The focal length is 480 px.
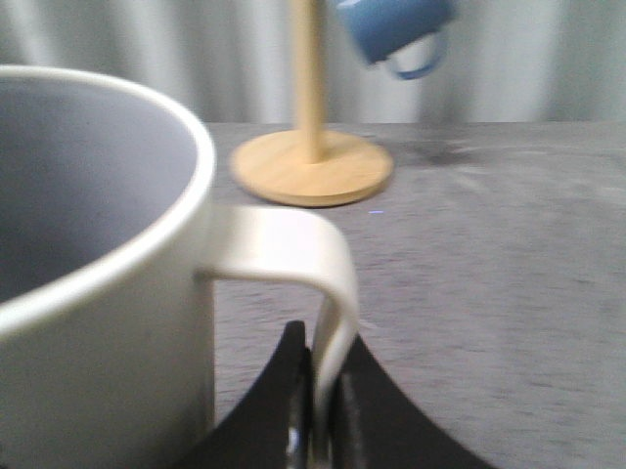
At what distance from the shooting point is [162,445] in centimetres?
8.5

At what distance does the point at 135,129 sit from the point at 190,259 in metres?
0.040

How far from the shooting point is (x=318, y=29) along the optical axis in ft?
1.110

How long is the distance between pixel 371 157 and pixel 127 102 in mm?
328

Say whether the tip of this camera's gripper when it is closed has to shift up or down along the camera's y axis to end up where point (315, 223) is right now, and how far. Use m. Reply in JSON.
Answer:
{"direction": "up", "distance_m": 0.032}

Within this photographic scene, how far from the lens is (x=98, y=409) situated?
0.214ft

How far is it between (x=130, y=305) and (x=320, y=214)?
28.9 cm

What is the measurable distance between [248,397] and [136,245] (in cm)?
3.5

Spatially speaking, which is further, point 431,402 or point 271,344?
point 271,344

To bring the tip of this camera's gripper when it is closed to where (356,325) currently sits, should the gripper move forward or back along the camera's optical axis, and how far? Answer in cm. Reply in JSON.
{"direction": "back", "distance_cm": 3.7}

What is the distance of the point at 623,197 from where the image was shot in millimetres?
366

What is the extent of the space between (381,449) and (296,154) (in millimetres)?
354

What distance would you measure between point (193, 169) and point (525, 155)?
420 mm

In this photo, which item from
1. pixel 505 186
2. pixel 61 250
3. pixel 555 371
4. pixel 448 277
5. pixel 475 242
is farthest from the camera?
pixel 505 186

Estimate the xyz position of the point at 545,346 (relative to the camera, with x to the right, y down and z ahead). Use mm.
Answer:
(113, 59, 233)

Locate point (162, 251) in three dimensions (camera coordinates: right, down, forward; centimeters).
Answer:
(-1.9, 0.4, 6.1)

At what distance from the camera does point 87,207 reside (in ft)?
0.359

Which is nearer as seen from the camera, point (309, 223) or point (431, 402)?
point (309, 223)

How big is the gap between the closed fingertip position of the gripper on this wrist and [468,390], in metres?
0.122

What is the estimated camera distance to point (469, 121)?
55.1 cm

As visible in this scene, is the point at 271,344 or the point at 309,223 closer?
the point at 309,223

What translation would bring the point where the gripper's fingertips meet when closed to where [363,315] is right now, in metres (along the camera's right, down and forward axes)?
(0.025, 0.016, 0.137)

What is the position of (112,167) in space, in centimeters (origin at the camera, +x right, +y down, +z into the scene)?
(-4.2, -1.2, 10.3)

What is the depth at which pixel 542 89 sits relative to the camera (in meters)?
0.522

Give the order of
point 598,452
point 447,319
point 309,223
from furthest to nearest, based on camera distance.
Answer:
point 447,319 → point 598,452 → point 309,223

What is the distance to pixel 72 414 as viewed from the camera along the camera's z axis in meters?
0.062

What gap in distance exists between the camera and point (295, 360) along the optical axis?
0.091 meters
